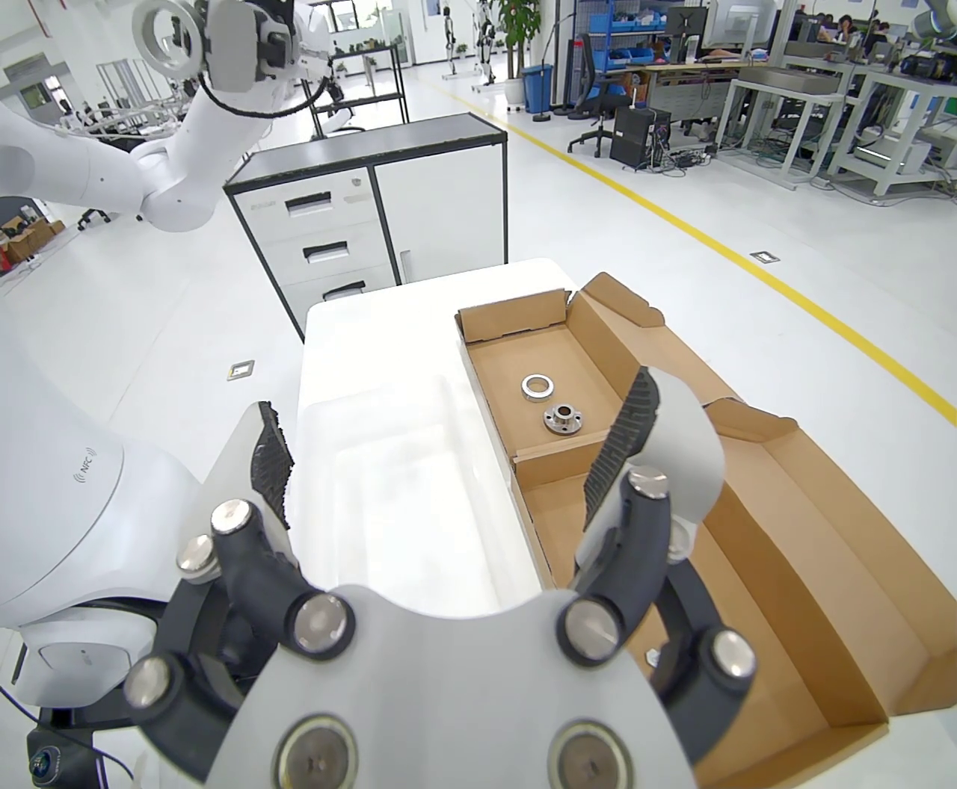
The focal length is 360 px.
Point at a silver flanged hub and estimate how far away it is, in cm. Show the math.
Pixel: (563, 420)
Edge pixels: (543, 419), (582, 419)
Size in the image = 582 - 543 = 39 px
Real size: about 5.6 cm
Depth = focal length * real size / size in the image = 360 * 5.6 / 39 = 51.7 cm
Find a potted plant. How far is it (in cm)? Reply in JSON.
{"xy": [519, 17], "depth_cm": 435.9}
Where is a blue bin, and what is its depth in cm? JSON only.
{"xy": [536, 89], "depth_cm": 447.2}
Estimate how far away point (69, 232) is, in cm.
363.4
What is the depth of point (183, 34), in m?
0.260
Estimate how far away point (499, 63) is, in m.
5.211
